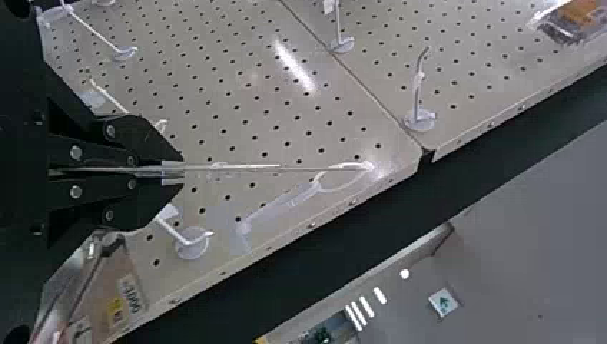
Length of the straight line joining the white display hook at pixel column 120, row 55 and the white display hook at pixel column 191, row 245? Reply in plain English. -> The vector from the white display hook at pixel column 120, row 55 to the white display hook at pixel column 191, row 245 has a length of 35 cm.
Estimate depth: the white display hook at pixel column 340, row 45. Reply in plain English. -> In this image, the depth of the white display hook at pixel column 340, row 45 is roughly 44 cm.
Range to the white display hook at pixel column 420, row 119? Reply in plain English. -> The white display hook at pixel column 420, row 119 is at a depth of 36 cm.
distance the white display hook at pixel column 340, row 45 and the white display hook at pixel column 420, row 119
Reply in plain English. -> The white display hook at pixel column 340, row 45 and the white display hook at pixel column 420, row 119 are 17 cm apart.
